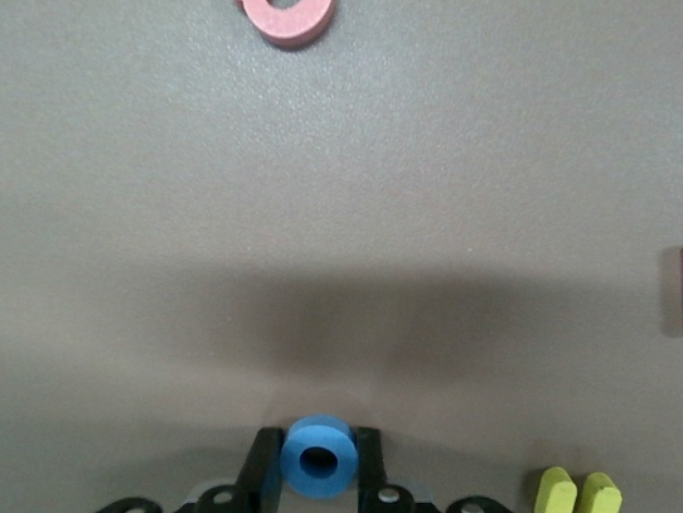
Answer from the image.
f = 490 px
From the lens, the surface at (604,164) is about 0.140 m away.
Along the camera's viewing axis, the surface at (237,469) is 0.155 m out.
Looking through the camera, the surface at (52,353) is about 0.151 m away.
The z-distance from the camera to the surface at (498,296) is 0.146 m.
